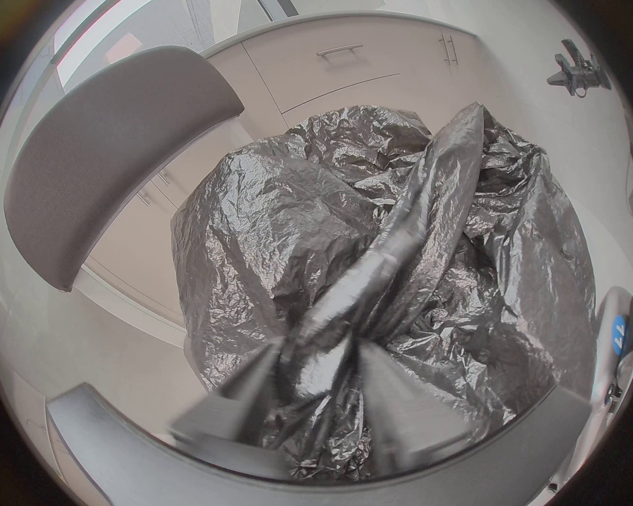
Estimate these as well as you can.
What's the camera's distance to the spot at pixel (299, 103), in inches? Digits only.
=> 14.1
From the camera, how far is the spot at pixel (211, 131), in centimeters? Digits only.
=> 21.8
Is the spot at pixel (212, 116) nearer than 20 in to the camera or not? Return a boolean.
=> true
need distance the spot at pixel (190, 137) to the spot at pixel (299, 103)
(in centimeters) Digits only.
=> 31.8
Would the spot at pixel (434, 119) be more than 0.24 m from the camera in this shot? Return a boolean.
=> true
